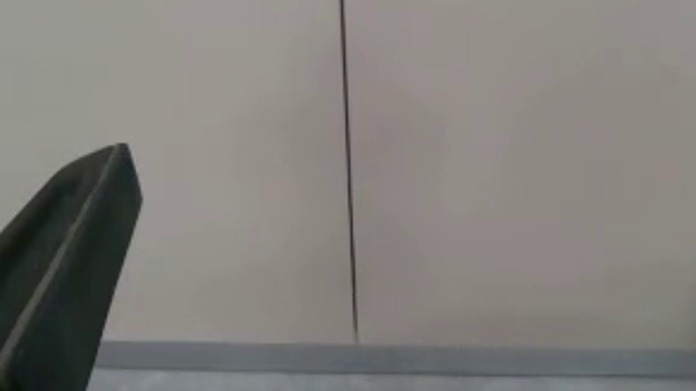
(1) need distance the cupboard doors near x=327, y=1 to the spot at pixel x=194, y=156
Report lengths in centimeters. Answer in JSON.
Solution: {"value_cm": 18.6}
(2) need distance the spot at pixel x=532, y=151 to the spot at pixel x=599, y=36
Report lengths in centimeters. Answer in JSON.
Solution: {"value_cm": 11.3}
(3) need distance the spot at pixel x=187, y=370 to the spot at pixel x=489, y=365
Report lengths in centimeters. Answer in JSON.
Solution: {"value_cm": 35.5}
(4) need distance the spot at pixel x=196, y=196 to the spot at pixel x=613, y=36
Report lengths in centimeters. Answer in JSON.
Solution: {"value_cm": 37.6}
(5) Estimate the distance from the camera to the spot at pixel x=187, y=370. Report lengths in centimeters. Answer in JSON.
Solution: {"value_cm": 91.9}
